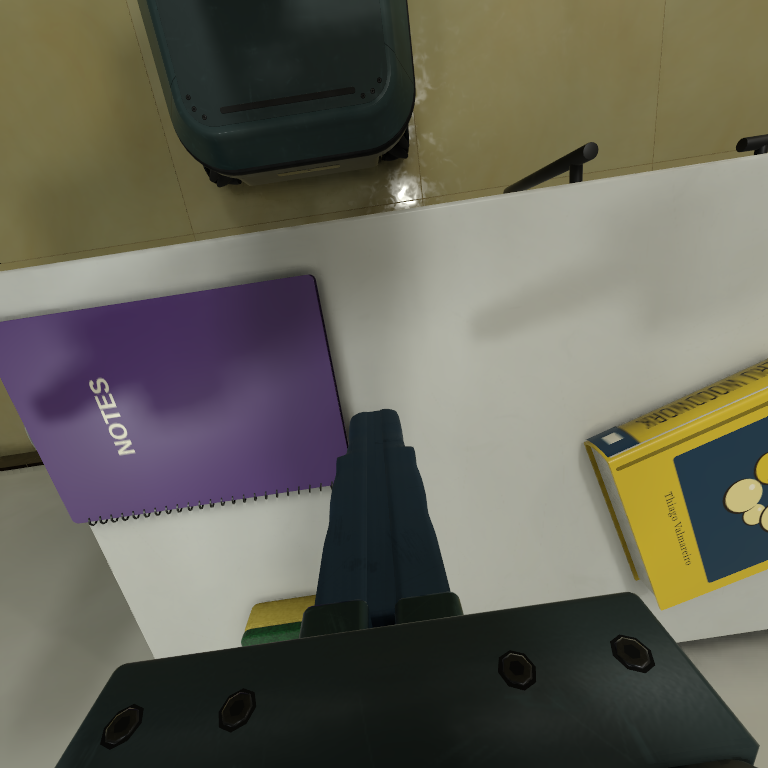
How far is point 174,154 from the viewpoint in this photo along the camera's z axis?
0.894m

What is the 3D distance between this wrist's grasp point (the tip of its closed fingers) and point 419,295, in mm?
111

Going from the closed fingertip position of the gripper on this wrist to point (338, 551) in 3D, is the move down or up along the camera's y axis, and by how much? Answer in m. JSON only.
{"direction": "down", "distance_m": 0.019}

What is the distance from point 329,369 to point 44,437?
20.0 cm

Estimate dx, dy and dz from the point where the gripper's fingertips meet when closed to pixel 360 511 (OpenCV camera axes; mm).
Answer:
(-3, 14, -69)

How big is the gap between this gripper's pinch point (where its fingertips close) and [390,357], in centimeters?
9.5

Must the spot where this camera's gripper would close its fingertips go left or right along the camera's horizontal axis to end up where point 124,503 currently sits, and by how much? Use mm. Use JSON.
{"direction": "left", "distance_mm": 186}

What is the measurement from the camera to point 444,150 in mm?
916

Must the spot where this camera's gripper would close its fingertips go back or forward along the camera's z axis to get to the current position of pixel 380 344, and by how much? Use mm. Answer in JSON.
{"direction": "forward", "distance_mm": 83}

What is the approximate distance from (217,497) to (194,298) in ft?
0.470

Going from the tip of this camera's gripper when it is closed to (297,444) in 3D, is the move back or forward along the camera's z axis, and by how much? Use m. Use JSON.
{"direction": "forward", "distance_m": 0.091}

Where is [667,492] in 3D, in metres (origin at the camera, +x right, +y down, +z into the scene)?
(0.202, 0.077, 0.260)

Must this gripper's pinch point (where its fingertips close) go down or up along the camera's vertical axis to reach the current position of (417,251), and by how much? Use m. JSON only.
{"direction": "up", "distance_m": 0.104}

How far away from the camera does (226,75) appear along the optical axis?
63.8 cm

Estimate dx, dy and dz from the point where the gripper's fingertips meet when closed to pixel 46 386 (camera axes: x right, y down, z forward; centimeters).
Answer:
(-21.6, -1.8, 7.0)

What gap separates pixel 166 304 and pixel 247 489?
5.42 inches

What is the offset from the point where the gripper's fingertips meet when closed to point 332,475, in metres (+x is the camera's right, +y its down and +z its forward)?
(-0.034, 0.047, 0.100)

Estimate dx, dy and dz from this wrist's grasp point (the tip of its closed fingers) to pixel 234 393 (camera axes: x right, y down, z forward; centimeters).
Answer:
(-9.6, -1.3, 7.7)

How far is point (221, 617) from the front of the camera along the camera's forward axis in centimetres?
32.0

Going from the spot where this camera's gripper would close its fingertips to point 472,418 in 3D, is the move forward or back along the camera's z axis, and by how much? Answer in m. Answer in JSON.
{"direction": "forward", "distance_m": 0.104}
